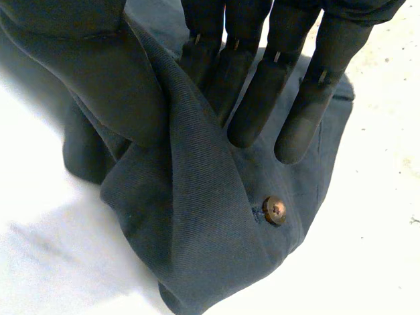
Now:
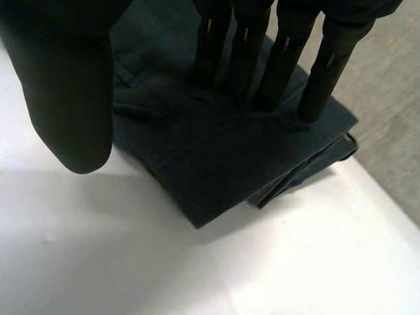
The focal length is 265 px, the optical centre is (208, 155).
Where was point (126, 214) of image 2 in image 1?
out of view
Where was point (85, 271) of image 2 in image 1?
out of view
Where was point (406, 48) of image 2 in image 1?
out of view
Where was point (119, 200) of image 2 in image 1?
out of view
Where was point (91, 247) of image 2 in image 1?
out of view
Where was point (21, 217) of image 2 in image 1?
out of view
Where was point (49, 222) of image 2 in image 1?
out of view
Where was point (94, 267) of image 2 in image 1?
out of view
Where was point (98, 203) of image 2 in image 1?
out of view
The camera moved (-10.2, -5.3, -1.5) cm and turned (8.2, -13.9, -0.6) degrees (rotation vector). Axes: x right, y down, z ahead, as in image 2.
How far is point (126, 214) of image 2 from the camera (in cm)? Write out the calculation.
In image 1: out of view, so can't triangulate
Depth by eye ≈ 27.2 cm
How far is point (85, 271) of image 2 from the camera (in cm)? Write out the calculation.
In image 1: out of view, so can't triangulate
Depth by eye ≈ 22.2 cm
